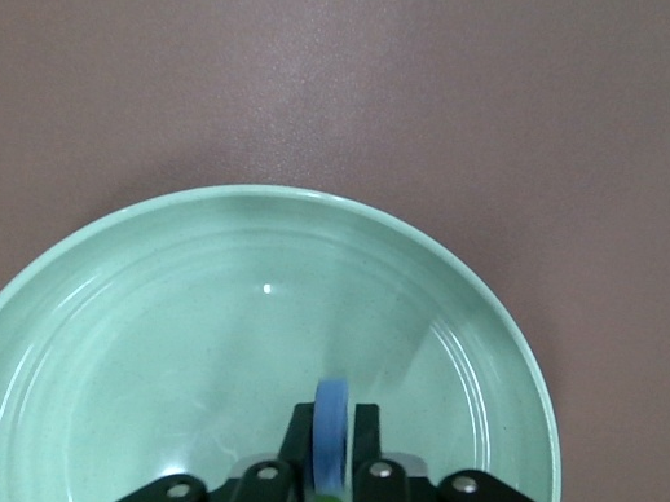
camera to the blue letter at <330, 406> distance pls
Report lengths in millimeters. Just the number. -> 148
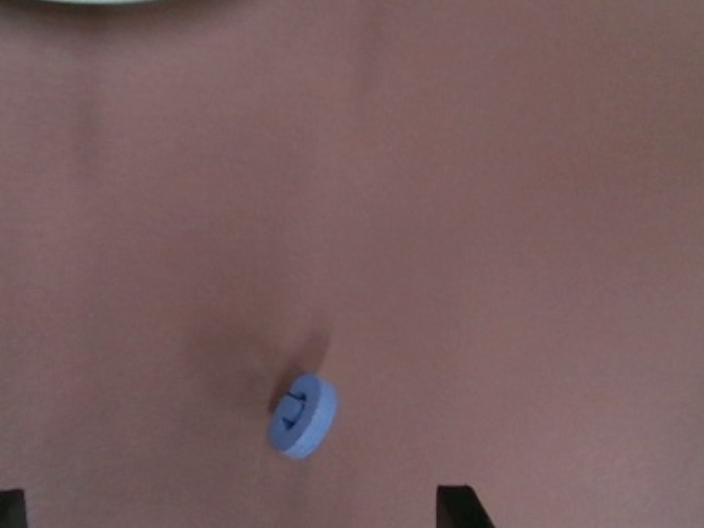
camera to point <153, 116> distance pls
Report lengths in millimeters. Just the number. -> 232
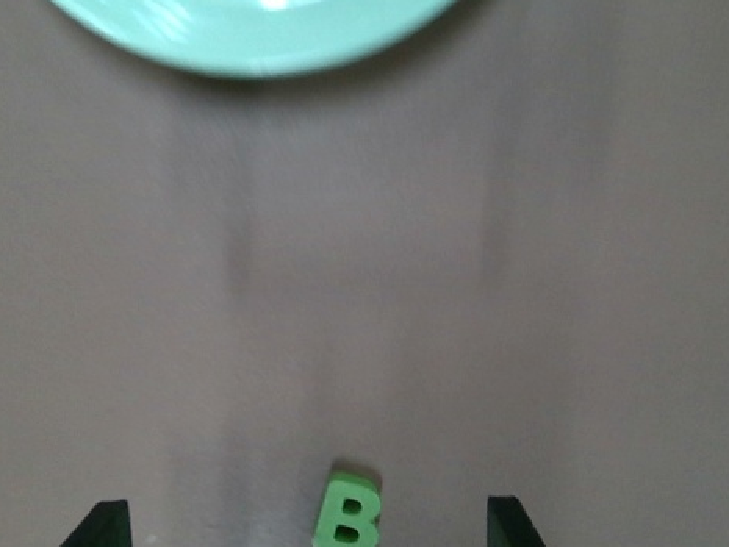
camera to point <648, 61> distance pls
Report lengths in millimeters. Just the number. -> 223
